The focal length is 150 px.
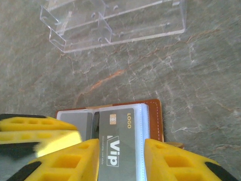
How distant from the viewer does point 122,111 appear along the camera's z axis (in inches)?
6.19

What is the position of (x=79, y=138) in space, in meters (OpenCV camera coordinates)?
(-0.036, 0.042, 0.130)

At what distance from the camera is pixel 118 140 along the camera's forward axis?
15.3 cm

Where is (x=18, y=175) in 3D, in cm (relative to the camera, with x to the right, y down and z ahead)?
(-3.8, 3.2, 5.5)

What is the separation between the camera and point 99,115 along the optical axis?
17.1 centimetres

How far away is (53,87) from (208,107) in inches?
8.95

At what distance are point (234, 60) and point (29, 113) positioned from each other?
1.004 feet

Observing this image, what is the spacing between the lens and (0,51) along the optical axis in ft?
1.35

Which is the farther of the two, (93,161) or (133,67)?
(133,67)

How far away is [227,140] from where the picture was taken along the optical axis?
0.397 feet

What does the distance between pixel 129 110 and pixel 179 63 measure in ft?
0.23

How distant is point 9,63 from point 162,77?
14.72 inches

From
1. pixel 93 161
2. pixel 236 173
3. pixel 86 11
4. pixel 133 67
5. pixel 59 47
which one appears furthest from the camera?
pixel 59 47

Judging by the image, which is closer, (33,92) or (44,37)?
(33,92)

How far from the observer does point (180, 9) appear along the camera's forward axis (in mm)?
170

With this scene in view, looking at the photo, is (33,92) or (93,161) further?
(33,92)

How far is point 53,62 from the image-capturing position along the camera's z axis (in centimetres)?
27.1

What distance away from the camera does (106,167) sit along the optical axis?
0.516ft

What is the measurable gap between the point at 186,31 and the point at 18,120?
188 millimetres

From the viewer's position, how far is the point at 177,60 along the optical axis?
0.518ft

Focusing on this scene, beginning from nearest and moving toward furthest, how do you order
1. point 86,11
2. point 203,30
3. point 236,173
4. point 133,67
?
point 236,173 < point 203,30 < point 133,67 < point 86,11

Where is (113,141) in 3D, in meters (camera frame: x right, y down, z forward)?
(-0.007, 0.053, 0.156)

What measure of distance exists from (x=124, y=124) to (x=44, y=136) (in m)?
0.07
